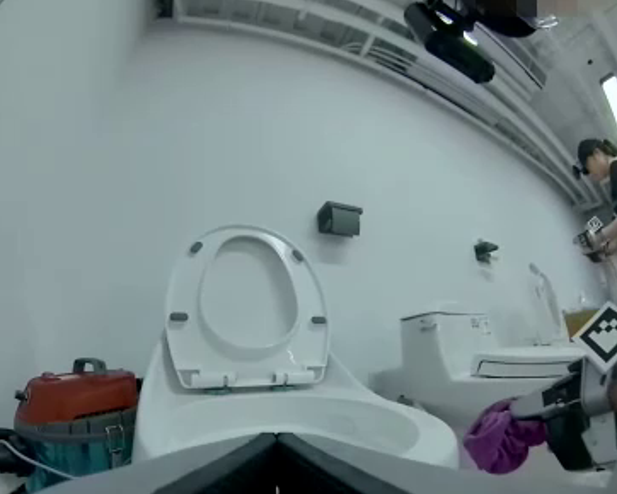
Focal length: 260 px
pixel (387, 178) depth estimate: 4.8 ft
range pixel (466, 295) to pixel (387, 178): 2.7 ft
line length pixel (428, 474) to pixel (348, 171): 4.6 ft
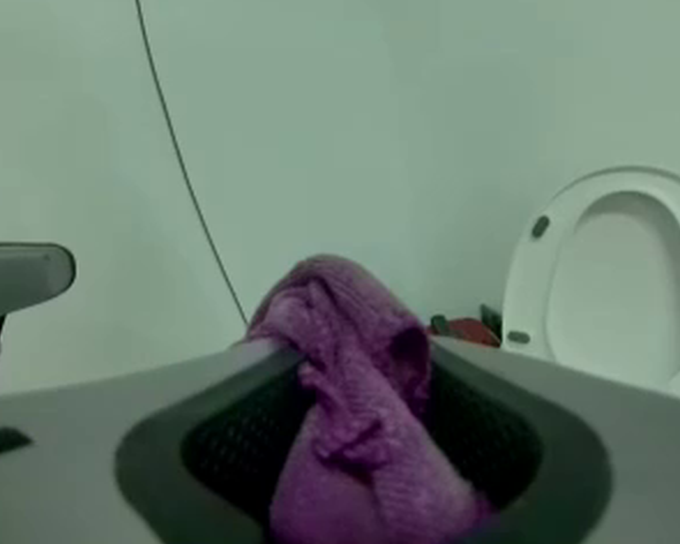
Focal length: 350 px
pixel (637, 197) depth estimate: 1.3 ft
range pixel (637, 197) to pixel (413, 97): 2.3 ft
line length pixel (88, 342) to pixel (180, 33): 2.0 ft
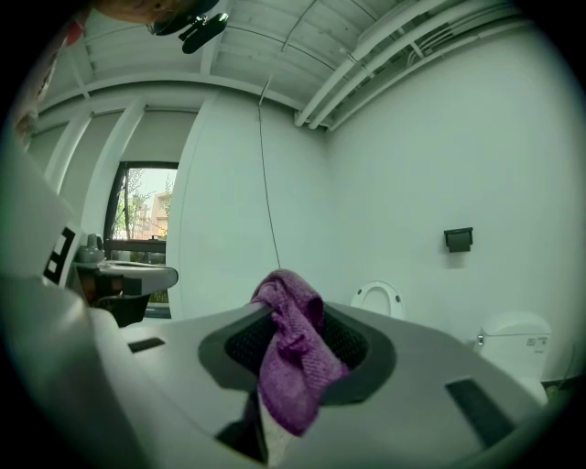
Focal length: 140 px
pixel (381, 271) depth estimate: 3.4 ft
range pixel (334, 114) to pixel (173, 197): 6.8 ft
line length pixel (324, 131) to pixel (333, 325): 7.4 ft
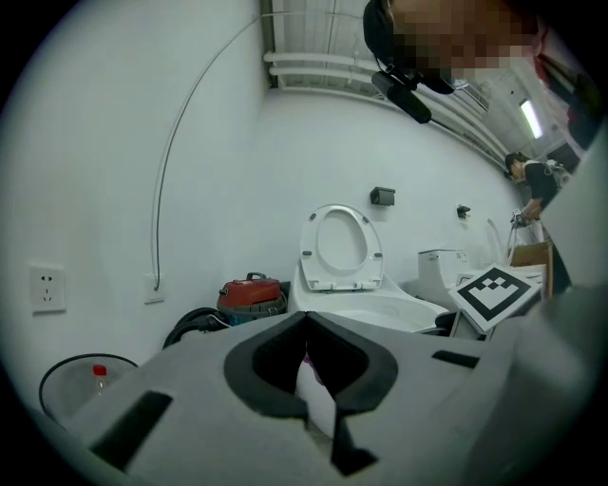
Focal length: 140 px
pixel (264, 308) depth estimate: 1.7 ft
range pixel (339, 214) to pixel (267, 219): 1.7 ft
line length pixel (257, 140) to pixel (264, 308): 4.4 ft
